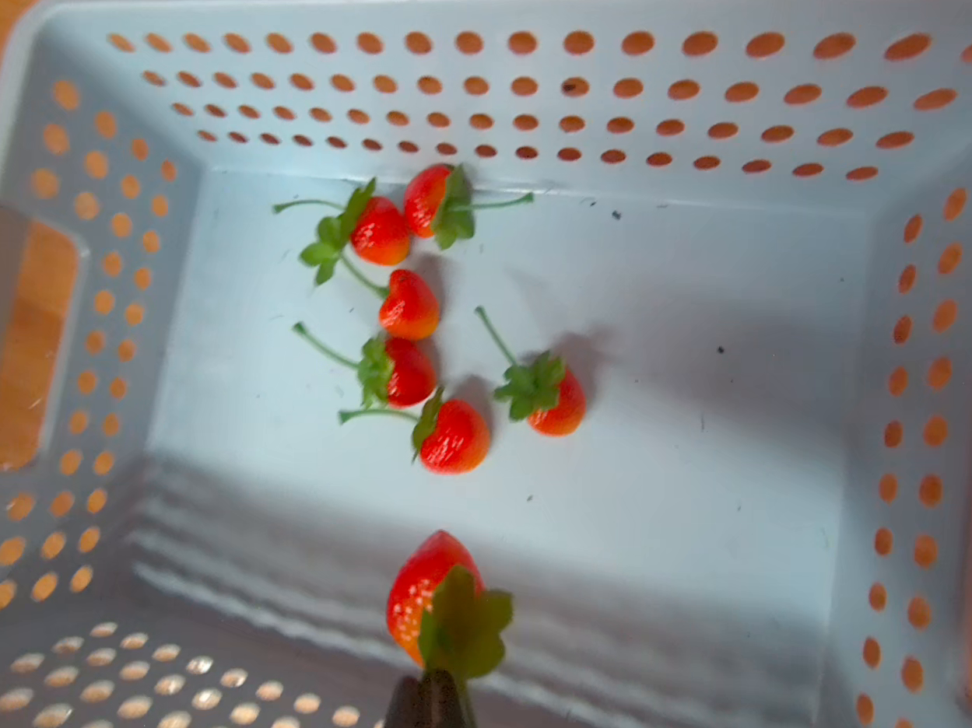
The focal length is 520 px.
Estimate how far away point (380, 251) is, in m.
0.20
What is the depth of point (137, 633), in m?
0.21
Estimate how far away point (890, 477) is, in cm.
15.3
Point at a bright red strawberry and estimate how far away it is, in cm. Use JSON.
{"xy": [382, 239], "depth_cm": 20.3}
